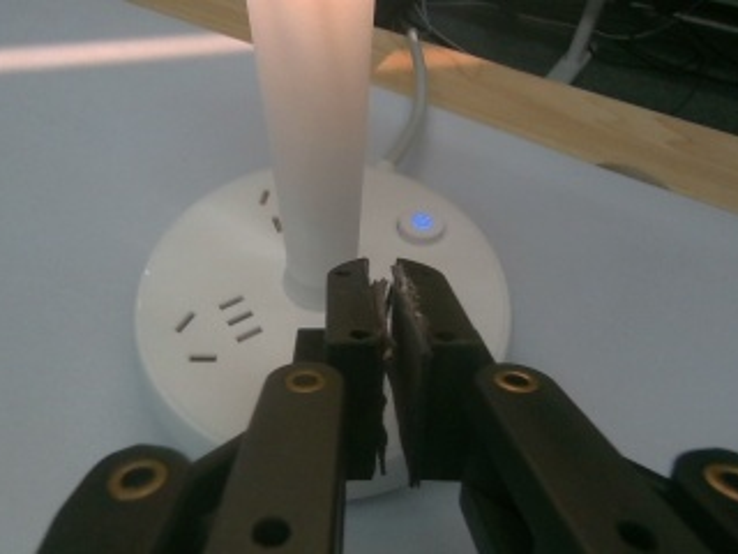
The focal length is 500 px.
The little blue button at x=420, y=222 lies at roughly 6.7 in from the camera.
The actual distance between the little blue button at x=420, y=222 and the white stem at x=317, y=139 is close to 2.9 in.
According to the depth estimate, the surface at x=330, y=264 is 4.9 in from the camera.
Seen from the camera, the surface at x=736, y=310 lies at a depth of 7.8 in.
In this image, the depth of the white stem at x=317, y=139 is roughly 4.0 in.
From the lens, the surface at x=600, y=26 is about 68.8 in away.
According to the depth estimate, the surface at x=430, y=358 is 2.9 in from the camera.
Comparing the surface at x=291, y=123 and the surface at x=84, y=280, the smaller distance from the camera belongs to the surface at x=291, y=123.
